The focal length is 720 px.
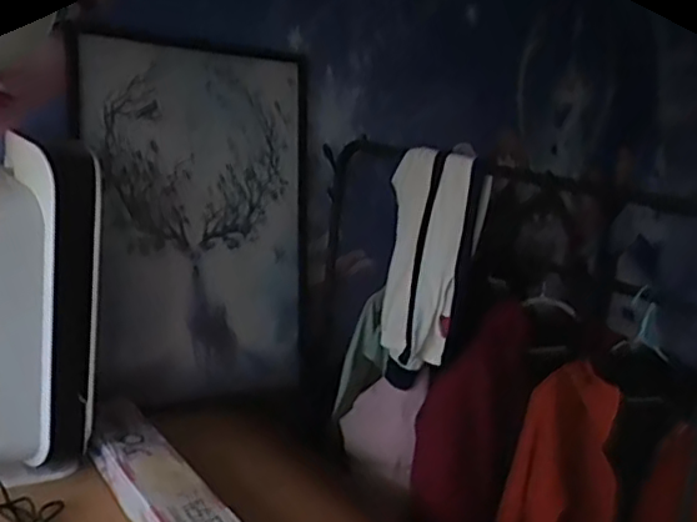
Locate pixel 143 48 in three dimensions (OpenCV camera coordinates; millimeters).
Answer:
(-417, -432, 1466)

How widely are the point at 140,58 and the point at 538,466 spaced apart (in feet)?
3.59

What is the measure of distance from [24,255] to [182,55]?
2.030 ft

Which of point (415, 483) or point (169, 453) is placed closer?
point (169, 453)

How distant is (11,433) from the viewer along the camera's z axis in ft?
3.72

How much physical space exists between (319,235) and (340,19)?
550 mm

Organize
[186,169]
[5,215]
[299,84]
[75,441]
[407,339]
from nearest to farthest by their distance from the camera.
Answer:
[5,215]
[75,441]
[407,339]
[186,169]
[299,84]

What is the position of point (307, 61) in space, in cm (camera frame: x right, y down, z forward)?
(-9.6, -46.9, 170.1)

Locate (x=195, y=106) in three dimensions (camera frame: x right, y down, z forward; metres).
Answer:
(-0.328, -0.330, 1.546)

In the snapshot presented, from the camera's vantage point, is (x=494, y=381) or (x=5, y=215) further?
(x=494, y=381)

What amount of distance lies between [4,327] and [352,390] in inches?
29.16

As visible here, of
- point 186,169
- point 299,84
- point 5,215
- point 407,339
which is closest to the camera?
point 5,215

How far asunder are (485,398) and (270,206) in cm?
63.7

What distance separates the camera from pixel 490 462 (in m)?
1.28

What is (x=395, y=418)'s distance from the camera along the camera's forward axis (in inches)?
55.84

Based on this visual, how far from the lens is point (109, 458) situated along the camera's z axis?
1.20 metres

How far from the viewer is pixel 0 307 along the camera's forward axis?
1.09 metres

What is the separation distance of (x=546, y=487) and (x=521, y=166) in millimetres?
1059

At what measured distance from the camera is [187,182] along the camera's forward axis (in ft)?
4.96

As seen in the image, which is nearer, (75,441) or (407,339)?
(75,441)

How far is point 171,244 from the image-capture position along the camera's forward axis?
4.872 feet

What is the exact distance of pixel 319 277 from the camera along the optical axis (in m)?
1.66

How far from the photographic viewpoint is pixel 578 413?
3.971ft
